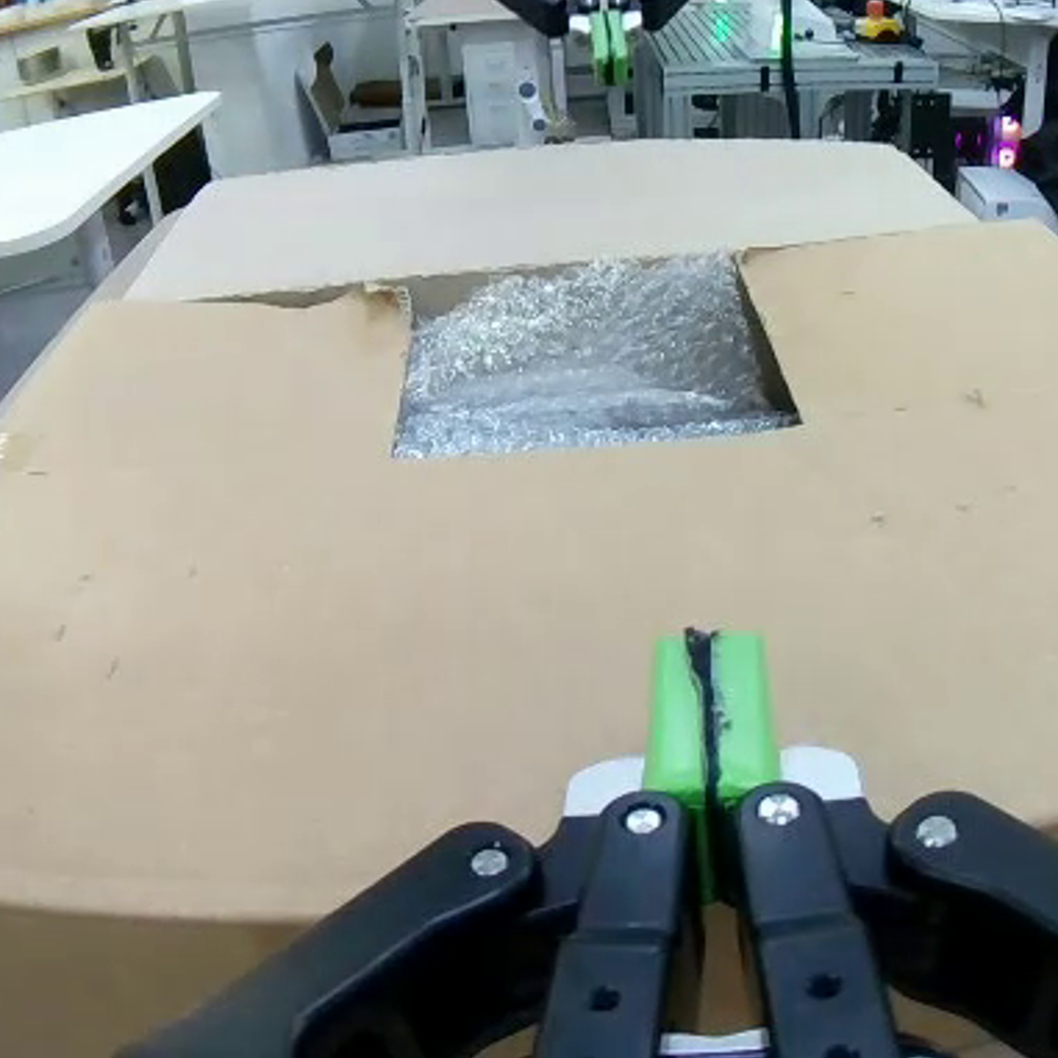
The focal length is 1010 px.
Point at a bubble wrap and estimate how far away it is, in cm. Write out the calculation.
Location: (576, 348)
Endpoints: (408, 369), (757, 341)
Size in pixels = sqrt((757 - 408)^2 + (369 - 341)^2) = 350 px
True size ≈ 10.5 cm
Distance = focal length * true size / size in pixels = 1010 * 10.5 / 350 = 30.3 cm
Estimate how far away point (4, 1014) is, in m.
0.148
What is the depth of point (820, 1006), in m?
0.073
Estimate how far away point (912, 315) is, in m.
0.299
